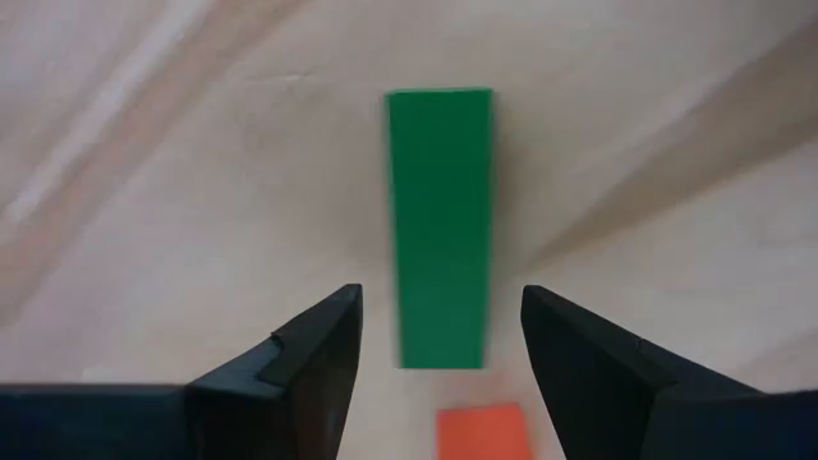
For the gripper to line up with the orange-red block at column 481, row 432, what vertical move in the gripper's frame is needed? 4.9 cm down
Where do I need to move, side to side and up and down, to be pointing at the green block at column 439, row 116? 0.4 cm left, 4.8 cm up
remaining gripper advance to the orange-red block at column 481, row 432? 0.6 cm
Please report the left/right offset of the orange-red block at column 481, row 432 from the gripper. 1.2 cm right
